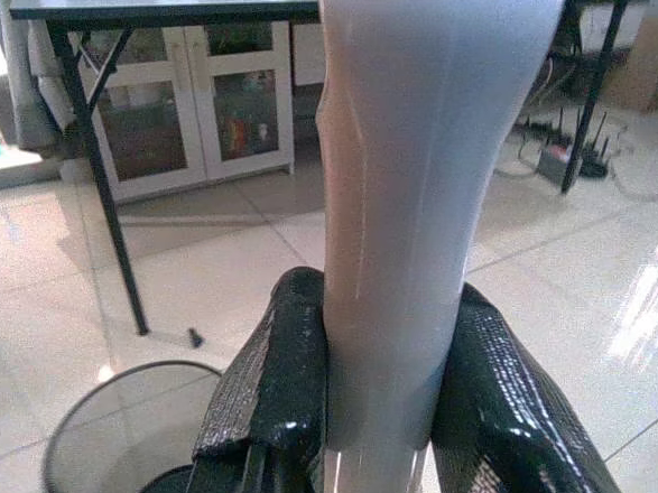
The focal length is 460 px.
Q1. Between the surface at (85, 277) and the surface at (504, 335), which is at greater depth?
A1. The surface at (85, 277)

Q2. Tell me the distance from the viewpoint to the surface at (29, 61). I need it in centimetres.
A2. Approximately 134.8 cm

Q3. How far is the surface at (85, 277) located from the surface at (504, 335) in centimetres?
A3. Approximately 126.4 cm

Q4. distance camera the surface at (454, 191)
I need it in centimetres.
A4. Approximately 5.6 cm

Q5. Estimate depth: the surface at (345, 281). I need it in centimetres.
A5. Approximately 6.4 cm

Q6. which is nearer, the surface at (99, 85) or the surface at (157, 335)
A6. The surface at (99, 85)

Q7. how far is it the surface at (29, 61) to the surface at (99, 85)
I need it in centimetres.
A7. Approximately 74.4 cm

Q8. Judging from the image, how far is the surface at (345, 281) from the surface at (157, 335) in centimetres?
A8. Approximately 101.3 cm

